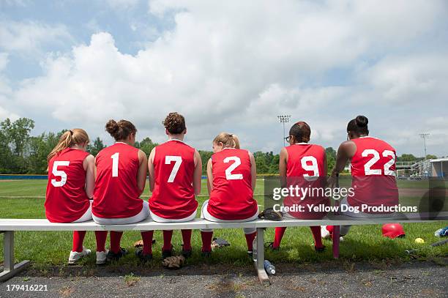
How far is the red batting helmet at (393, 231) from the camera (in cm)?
515.6
